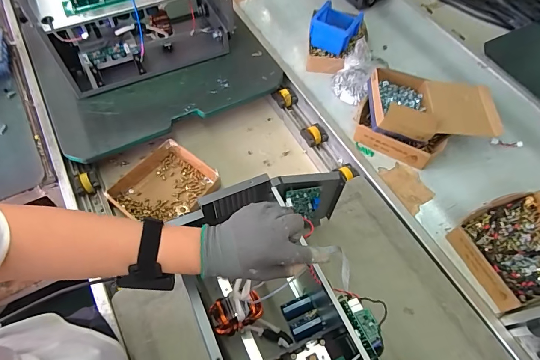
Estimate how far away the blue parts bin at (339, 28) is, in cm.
92.8
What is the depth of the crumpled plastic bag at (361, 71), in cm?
88.6
